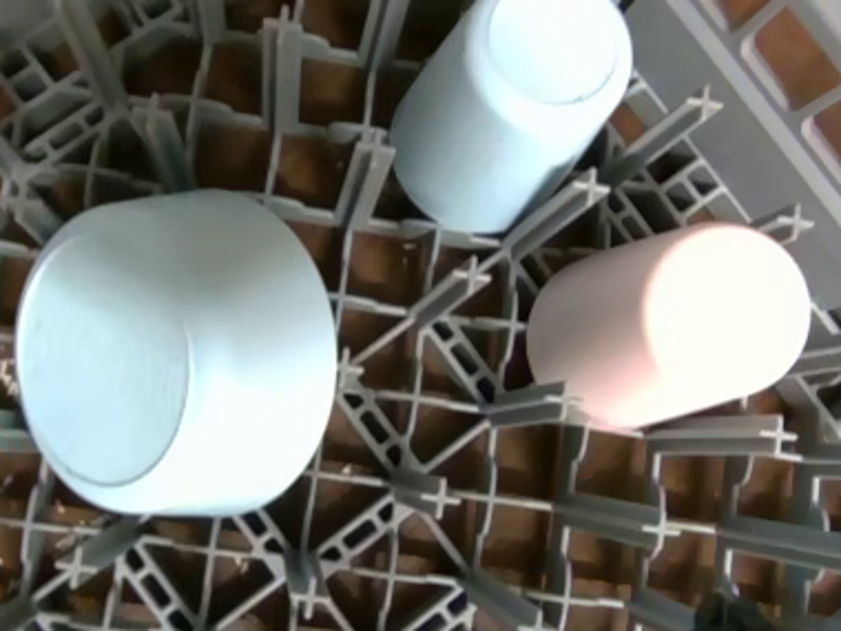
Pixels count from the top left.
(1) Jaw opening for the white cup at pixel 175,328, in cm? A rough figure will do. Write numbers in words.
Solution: Eleven centimetres.
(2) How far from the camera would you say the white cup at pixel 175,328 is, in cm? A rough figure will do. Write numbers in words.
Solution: Twenty-one centimetres.
